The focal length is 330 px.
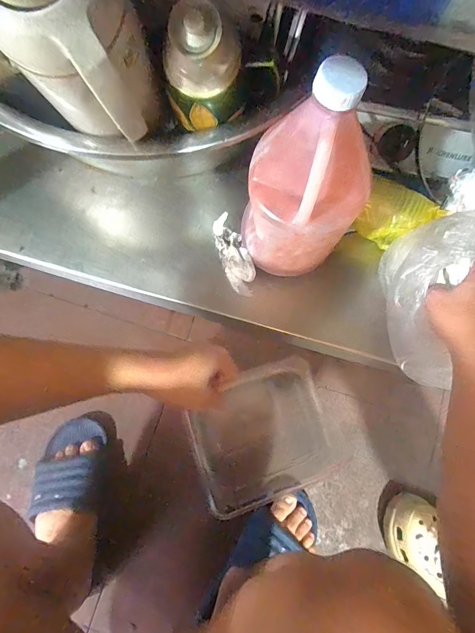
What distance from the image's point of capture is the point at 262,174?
35.9 cm

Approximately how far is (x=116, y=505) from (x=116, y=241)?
440mm

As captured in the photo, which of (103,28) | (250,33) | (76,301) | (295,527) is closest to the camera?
(103,28)

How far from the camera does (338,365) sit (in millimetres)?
629

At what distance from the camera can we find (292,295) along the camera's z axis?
57.1cm

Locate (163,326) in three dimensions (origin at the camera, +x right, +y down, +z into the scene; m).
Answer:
(-0.147, 0.019, 0.658)

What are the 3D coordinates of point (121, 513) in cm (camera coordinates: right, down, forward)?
(-19.7, 33.3, 56.1)

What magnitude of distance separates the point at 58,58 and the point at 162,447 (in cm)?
56.0

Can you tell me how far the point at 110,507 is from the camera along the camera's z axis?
555 millimetres

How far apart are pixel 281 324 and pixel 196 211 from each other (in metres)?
0.240

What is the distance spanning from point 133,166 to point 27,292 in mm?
345

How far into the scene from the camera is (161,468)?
597 millimetres

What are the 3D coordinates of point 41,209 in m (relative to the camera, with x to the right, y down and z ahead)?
(-0.314, -0.172, 0.532)

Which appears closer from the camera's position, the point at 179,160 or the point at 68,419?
the point at 179,160

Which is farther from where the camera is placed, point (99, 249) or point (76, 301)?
point (76, 301)

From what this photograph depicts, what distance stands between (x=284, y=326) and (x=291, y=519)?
32.5 centimetres

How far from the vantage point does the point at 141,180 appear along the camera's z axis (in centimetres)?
54.3

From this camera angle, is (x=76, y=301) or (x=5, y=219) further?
(x=76, y=301)

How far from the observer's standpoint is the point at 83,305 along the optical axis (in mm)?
650

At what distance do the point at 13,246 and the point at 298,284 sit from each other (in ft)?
1.491

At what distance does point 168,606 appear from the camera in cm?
54.1

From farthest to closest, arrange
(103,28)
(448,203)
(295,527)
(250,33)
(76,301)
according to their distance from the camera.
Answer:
(76,301), (295,527), (448,203), (250,33), (103,28)

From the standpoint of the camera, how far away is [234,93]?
37.5 cm
